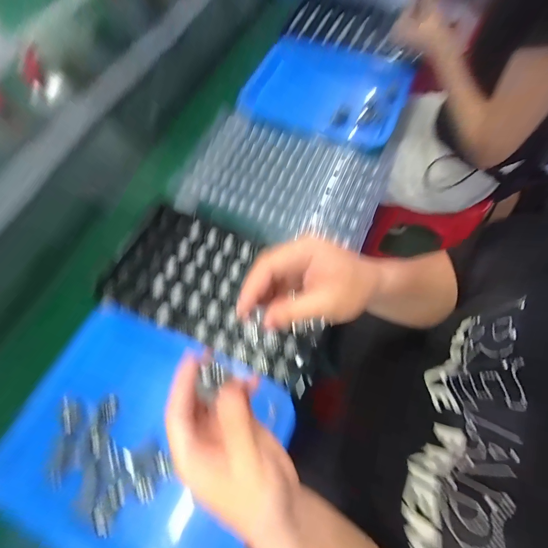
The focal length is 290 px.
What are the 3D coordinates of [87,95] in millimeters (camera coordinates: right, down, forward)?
(-946, -906, 1461)

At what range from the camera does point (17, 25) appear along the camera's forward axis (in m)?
1.150

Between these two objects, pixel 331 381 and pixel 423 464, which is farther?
pixel 331 381

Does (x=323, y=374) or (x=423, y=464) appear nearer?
(x=423, y=464)

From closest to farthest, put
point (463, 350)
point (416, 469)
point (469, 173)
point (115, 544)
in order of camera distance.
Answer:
point (416, 469) < point (463, 350) < point (115, 544) < point (469, 173)

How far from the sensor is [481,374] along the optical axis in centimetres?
24.5

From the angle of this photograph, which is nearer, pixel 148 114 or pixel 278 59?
pixel 278 59

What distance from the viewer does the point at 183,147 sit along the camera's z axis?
1783 millimetres

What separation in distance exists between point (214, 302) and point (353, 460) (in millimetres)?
532

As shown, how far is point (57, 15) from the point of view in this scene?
1.121 m

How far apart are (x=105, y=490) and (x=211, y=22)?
4.864 feet

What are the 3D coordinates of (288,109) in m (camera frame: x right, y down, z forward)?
(0.060, -0.676, 1.181)

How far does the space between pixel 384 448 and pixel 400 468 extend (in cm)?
4.7

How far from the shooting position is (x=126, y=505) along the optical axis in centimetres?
36.4

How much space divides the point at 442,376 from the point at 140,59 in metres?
1.732

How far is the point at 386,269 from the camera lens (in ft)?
0.966

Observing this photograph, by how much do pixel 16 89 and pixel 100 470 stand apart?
3.449 ft

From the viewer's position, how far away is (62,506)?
35.0 centimetres

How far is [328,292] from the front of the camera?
0.246m

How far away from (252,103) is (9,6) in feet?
3.191

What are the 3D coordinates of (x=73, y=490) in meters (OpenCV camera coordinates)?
(-0.252, 0.272, 0.361)

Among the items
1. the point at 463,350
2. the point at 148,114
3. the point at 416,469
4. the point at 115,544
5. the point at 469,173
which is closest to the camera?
the point at 416,469

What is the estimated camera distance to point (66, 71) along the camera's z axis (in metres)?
1.336
